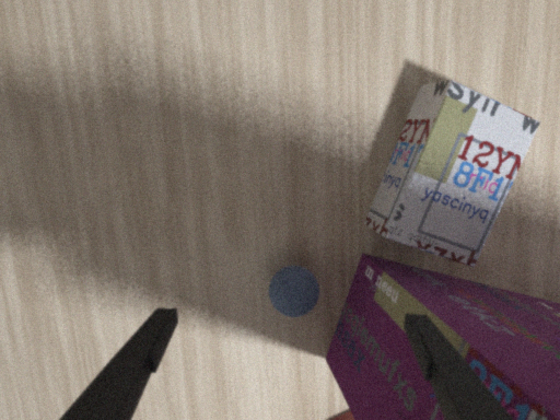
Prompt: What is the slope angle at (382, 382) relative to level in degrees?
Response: 90

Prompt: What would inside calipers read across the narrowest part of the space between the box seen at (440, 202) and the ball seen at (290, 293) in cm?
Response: 4

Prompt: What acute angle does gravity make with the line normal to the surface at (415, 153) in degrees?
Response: 89

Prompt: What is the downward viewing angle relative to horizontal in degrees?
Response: 74

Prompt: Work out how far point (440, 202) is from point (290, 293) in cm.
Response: 9

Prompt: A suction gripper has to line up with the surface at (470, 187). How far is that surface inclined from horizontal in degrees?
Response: 0

